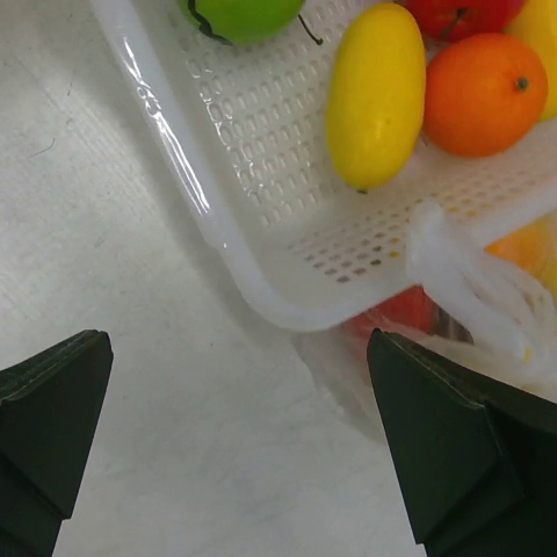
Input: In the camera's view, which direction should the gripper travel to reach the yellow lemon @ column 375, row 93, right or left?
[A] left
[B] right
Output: [B]
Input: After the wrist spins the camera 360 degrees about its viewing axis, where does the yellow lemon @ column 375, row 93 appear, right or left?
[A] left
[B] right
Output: [B]
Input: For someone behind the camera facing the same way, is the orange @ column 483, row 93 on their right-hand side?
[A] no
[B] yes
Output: [B]
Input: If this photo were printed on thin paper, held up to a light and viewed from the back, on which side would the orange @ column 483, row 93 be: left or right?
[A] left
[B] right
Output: [A]
